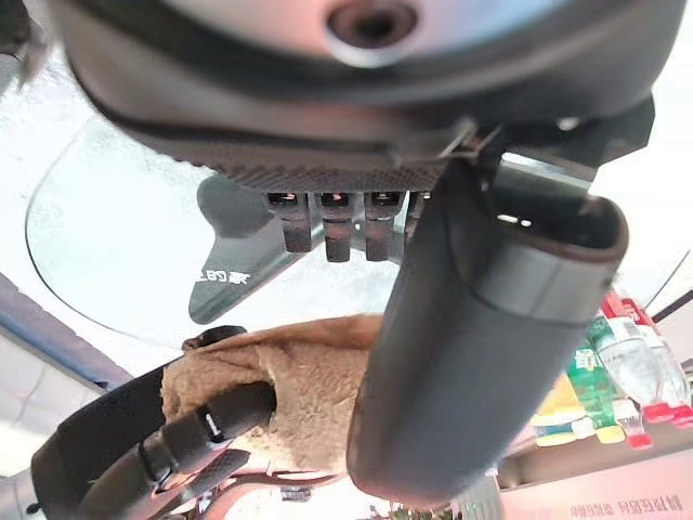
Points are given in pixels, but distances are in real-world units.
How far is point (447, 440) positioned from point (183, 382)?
161mm

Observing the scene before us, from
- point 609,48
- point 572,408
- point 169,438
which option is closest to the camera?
point 609,48

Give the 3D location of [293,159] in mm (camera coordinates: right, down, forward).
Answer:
(-13, -23, 62)

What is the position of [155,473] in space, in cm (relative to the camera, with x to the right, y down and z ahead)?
(-10.8, 10.1, 17.2)

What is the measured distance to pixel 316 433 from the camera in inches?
7.39

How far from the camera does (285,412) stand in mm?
188

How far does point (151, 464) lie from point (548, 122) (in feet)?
0.72

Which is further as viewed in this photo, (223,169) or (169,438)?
(169,438)

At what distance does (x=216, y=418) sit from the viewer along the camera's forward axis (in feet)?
0.56

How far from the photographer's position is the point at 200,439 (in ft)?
0.54

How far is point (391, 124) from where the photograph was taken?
0.05 meters

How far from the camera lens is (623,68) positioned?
42 millimetres

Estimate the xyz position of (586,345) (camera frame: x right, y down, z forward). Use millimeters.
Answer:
(342, 100, 506)

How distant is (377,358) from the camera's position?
9.0 cm

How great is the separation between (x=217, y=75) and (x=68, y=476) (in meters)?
0.28

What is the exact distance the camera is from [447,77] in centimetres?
4.4

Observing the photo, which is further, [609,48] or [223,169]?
[223,169]

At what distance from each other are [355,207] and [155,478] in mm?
175

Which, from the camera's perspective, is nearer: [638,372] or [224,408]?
[224,408]

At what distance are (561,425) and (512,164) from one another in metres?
0.55

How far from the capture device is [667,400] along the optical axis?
0.44m

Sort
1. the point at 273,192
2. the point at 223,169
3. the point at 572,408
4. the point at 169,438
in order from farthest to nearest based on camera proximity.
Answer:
the point at 572,408 → the point at 169,438 → the point at 273,192 → the point at 223,169
